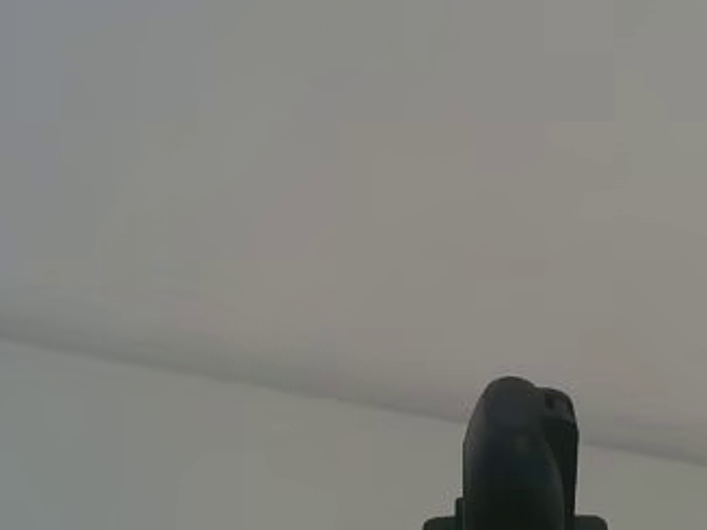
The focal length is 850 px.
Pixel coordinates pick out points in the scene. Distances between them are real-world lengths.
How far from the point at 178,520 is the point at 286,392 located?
0.162 m

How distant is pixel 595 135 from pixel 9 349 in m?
0.471

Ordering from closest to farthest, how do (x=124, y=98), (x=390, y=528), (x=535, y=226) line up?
(x=390, y=528)
(x=535, y=226)
(x=124, y=98)

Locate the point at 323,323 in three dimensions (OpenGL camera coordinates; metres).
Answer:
(-0.021, -0.042, -0.616)

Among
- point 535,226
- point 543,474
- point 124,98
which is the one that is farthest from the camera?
point 124,98

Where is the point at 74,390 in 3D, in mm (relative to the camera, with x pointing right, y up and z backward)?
(-194, -89, -623)

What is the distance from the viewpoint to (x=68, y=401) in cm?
60.4

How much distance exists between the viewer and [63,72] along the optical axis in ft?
2.080

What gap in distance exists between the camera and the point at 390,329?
59.3 centimetres

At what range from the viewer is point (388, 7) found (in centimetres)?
51.8

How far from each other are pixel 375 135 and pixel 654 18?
7.14 inches

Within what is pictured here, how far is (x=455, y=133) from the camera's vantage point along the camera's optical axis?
1.725 ft

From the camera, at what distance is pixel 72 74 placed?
630mm

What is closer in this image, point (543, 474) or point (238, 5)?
point (543, 474)

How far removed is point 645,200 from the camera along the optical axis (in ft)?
1.605

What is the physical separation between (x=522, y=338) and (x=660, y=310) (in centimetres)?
9.3

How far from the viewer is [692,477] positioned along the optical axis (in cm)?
48.4

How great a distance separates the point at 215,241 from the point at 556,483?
1.660ft

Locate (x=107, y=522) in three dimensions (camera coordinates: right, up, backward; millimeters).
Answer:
(-132, -139, -466)

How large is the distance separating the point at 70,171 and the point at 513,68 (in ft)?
1.121

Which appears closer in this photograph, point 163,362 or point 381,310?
point 381,310

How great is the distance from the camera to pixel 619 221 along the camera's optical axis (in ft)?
1.641

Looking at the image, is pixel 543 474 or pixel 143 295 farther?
pixel 143 295
